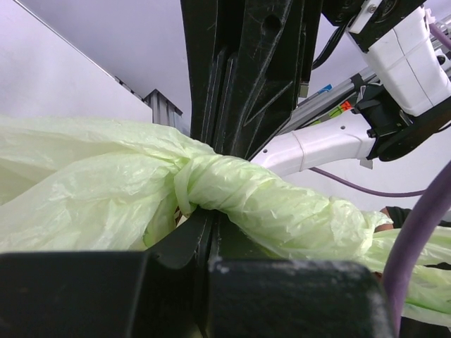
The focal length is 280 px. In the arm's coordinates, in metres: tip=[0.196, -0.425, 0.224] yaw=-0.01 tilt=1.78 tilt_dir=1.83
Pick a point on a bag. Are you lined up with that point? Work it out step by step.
Bag: at (88, 184)
Going straight down, the gripper lands at: (17, 327)
Error right in the picture: about -0.056 m, after correcting for the viewing angle (in raw pixels, the point is right of the landing spot)
Error up in the picture: about -0.038 m, after correcting for the viewing angle (in raw pixels, the point is above the landing spot)
Picture right, in the arm's axes = (cos(yaw), sin(yaw)) = (cos(-0.01), sin(-0.01)) = (1.000, -0.010)
Picture up, in the arm's axes = (-sin(yaw), cos(yaw)) = (0.010, 1.000)
Move = error right * picture right + error up * picture up = -0.056 * (1.000, -0.010) + (-0.038) * (0.010, 1.000) = (-0.056, -0.037) m
Goal = tip + move = (0.196, -0.425) + (-0.056, -0.037) = (0.140, -0.462) m
Distance to move = sqrt((-0.056)^2 + (-0.037)^2) = 0.067 m
Lined up (within 0.02 m)? 0.067 >= 0.02, so no
